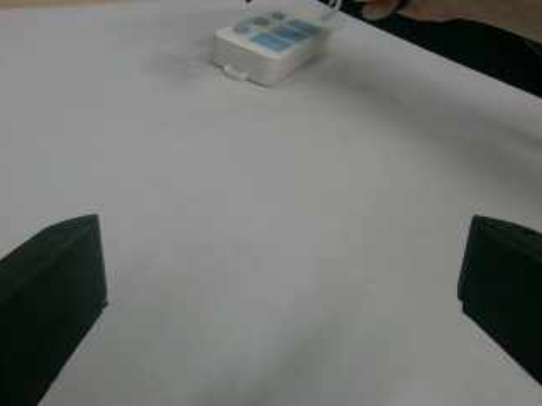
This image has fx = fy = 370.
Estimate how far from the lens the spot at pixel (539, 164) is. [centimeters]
About 35.8 centimeters.

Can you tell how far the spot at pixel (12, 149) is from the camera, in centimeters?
That's 20.6 centimeters.

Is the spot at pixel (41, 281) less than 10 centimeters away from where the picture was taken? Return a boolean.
True

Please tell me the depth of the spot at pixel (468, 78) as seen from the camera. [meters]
Close to 0.493 meters.

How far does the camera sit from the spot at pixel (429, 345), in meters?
Looks like 0.183 meters.

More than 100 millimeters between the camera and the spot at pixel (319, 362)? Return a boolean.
True

